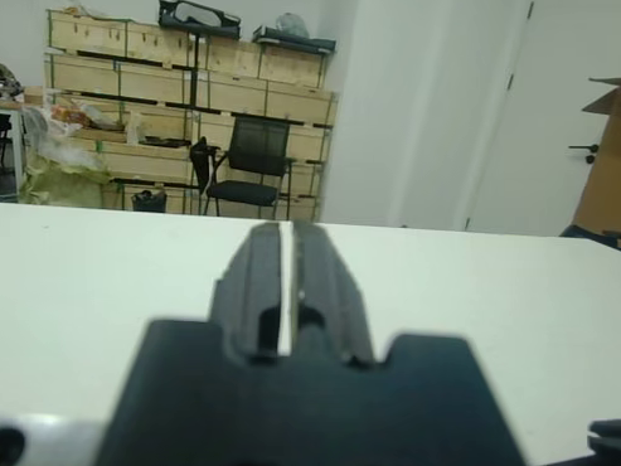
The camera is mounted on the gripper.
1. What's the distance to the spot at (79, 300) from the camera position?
33cm
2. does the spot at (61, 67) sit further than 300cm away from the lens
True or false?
False
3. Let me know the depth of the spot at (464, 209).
252cm
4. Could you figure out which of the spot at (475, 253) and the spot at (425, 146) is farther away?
The spot at (425, 146)
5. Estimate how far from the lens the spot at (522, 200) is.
204cm
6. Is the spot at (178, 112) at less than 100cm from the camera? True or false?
False
